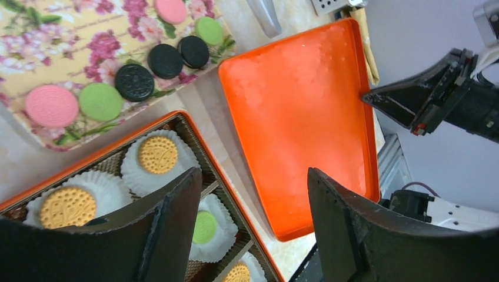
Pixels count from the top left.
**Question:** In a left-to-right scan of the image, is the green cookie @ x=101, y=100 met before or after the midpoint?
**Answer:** Before

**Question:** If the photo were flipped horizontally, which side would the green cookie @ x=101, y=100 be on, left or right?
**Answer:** Right

